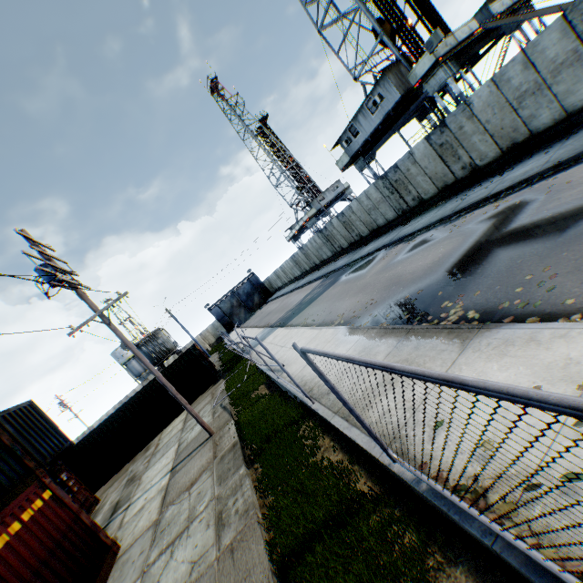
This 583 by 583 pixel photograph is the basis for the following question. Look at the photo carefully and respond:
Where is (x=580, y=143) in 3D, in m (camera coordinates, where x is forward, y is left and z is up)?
(9.05, -8.98, 4.60)

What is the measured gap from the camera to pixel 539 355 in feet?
12.6

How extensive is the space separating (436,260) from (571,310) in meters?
5.98

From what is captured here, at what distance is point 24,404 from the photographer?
1322cm

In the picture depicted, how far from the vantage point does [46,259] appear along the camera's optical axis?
33.3ft

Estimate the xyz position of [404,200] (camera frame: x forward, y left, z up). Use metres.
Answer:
(18.64, -7.19, 5.80)

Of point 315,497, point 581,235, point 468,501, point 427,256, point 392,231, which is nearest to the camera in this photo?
point 468,501

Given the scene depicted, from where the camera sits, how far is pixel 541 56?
32.8 feet

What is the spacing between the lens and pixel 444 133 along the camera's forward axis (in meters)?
14.0

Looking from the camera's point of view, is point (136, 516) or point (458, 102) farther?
point (458, 102)

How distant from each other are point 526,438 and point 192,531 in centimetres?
672

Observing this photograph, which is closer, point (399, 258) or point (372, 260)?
point (399, 258)

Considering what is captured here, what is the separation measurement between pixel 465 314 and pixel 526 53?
1070 centimetres

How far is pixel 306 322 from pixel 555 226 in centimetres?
1162

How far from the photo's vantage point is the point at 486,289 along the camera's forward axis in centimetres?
643

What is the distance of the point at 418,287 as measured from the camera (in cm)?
926

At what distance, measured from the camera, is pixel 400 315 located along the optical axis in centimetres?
847

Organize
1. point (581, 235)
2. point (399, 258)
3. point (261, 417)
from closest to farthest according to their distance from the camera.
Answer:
point (581, 235) → point (261, 417) → point (399, 258)

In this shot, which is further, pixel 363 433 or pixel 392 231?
pixel 392 231

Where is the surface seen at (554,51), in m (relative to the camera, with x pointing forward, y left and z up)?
(9.71, -8.76, 8.00)

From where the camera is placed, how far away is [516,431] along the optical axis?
326cm

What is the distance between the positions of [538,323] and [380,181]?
16.7m

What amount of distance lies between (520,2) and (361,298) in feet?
77.6
